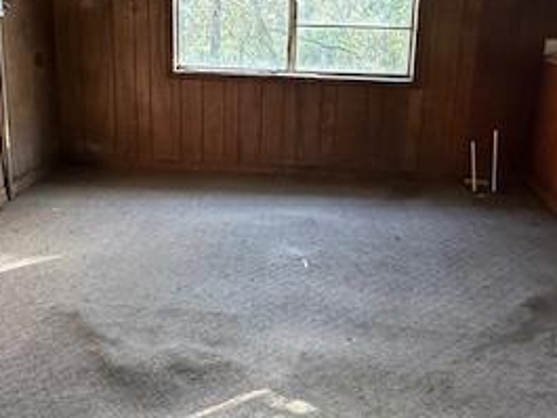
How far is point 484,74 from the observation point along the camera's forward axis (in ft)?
12.2

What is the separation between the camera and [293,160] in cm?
401

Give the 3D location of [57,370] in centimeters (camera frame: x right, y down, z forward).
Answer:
(-75, 53, 205)

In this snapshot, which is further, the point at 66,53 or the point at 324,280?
the point at 66,53

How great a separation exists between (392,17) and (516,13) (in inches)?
30.5

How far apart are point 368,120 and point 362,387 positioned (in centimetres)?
222

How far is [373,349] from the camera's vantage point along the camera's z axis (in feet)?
7.30

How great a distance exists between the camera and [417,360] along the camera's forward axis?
85.7 inches

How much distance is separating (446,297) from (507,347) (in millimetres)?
375

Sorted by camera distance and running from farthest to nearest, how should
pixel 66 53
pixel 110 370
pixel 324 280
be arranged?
pixel 66 53
pixel 324 280
pixel 110 370

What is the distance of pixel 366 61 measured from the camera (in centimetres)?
379

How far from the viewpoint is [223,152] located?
4.04 m

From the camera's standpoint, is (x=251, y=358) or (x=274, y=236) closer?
(x=251, y=358)

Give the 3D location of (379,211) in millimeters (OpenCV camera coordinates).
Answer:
(600, -15, 3482)

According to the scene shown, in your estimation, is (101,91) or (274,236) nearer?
(274,236)

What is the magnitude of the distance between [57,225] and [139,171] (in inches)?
39.8

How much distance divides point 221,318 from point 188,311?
144mm

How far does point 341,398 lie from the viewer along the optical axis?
6.51 feet

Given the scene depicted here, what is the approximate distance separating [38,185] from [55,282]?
134 cm

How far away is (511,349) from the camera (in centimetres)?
225

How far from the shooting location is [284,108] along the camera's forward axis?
3.88 meters

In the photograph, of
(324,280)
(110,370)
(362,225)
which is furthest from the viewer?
(362,225)

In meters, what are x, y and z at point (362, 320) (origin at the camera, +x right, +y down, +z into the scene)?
(0.33, 0.42, 2.41)
